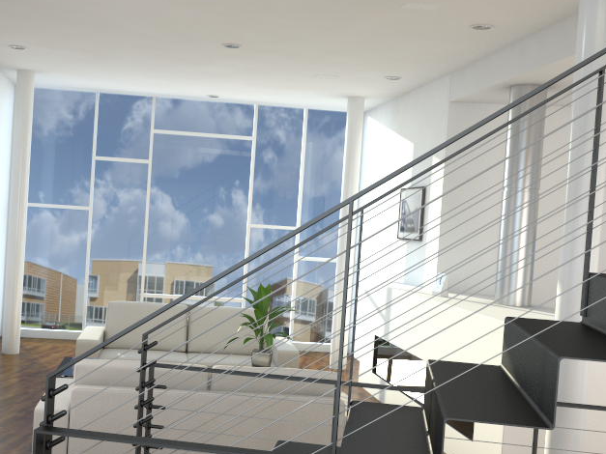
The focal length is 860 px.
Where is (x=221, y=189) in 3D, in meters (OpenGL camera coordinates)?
(-0.80, 0.37, -8.43)

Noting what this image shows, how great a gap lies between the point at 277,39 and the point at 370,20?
0.79m

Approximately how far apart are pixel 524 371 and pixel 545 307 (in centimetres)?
309

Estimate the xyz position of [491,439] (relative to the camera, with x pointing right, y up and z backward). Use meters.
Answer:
(0.94, -1.07, -4.38)

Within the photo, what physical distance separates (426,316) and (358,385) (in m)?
2.49

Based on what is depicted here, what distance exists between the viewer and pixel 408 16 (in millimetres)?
4671

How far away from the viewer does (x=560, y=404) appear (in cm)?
297

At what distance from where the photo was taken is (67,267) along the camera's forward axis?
8160mm

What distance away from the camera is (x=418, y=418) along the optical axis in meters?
2.76

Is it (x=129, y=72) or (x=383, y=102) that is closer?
(x=129, y=72)

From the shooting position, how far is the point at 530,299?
5403 millimetres

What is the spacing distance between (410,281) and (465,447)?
226 cm

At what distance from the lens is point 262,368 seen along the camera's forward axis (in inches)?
160

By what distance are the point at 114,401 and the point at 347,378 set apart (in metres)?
3.58

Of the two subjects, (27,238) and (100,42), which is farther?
(27,238)

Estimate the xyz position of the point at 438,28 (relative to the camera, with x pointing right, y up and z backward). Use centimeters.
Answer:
(75, 111, -491)

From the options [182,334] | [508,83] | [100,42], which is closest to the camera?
[508,83]

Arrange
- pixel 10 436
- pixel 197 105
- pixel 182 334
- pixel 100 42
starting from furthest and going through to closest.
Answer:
pixel 197 105
pixel 182 334
pixel 100 42
pixel 10 436

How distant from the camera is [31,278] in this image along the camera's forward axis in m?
8.10

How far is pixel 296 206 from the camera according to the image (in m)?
8.57

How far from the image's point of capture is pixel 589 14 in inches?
140

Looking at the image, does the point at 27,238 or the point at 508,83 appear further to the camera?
the point at 27,238

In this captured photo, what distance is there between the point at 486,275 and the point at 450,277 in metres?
0.25
